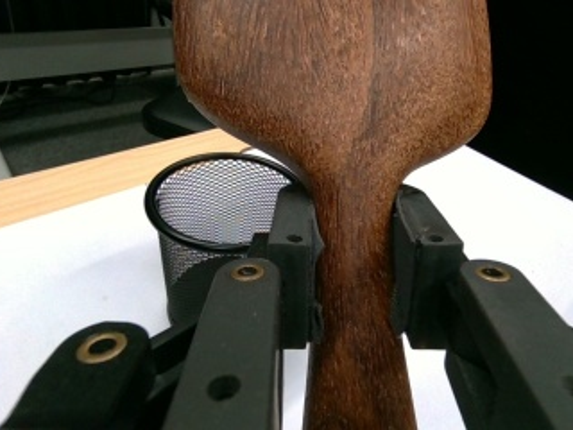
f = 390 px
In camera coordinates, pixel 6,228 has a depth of 0.324 m.
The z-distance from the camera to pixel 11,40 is 1.374 m.
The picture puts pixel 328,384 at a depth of 0.080 m.
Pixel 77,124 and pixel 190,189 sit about 1.693 m from each other.
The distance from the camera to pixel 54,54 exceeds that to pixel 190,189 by 1.207 m.
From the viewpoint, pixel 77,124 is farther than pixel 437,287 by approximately 1.625 m.
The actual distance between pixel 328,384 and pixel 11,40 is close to 1.699 m.
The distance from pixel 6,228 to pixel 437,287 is 0.353 m.
